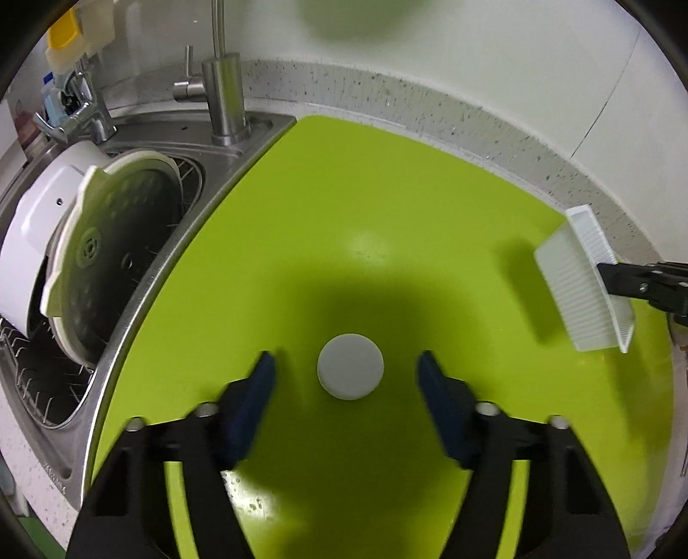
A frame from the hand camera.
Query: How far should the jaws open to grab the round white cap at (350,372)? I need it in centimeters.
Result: 3.2 centimeters.
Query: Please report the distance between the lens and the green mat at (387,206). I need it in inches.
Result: 7.3 inches.
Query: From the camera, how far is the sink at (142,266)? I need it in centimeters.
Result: 15.2 centimeters.
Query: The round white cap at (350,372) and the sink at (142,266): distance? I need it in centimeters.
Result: 16.7 centimeters.
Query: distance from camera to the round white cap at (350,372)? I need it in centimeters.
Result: 11.8 centimeters.
